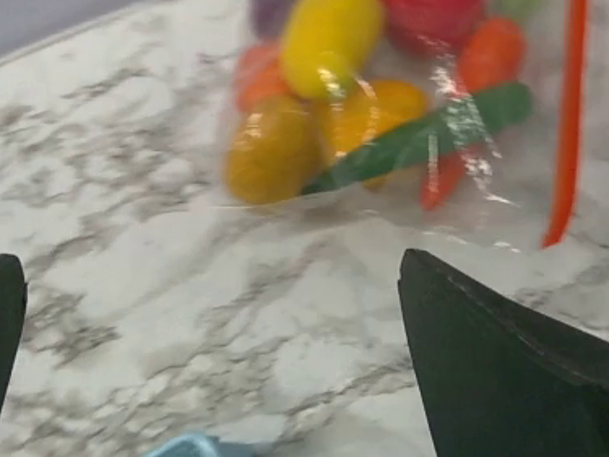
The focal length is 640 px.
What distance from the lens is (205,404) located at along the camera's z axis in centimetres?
48.8

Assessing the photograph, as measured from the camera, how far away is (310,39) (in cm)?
40.9

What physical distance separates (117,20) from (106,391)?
1.204ft

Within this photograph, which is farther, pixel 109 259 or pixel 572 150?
pixel 109 259

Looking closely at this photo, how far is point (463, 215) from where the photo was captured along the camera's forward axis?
45.6cm

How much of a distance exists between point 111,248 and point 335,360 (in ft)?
0.749

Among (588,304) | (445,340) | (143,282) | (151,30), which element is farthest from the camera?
(151,30)

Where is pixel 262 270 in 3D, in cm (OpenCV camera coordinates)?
(-3.4, 3.2, 50.0)

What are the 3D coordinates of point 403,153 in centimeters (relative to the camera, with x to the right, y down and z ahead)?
(6.1, -4.7, 40.5)

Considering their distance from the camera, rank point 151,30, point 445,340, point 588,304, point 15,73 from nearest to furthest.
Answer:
point 445,340 → point 588,304 → point 151,30 → point 15,73

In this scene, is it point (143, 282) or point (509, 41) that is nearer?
point (509, 41)

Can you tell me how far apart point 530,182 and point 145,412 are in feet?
1.095

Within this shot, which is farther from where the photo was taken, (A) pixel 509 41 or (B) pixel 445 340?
(A) pixel 509 41

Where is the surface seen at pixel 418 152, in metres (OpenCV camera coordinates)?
(0.070, -0.048, 0.407)

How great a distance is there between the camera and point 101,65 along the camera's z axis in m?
0.623

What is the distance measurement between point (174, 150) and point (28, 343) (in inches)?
8.68

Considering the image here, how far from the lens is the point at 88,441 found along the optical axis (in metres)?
0.516

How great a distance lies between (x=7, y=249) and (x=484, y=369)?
594 millimetres

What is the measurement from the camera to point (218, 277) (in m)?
0.512

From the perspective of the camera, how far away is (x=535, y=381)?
86mm

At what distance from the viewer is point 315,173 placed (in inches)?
16.78

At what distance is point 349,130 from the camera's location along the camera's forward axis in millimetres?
412

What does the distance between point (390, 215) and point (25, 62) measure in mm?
452
